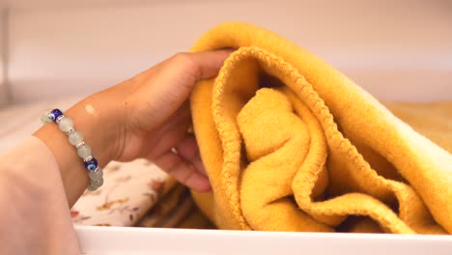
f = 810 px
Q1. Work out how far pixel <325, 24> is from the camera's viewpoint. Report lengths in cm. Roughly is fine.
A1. 92 cm

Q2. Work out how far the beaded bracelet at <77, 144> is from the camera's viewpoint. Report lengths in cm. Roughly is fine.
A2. 63 cm

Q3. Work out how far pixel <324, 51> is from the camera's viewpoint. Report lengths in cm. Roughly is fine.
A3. 92 cm

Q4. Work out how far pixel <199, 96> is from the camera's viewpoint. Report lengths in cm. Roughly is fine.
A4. 67 cm

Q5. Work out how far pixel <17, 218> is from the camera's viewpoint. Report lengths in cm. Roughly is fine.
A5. 52 cm

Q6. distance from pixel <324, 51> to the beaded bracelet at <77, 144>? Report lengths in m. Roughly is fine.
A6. 0.38 m

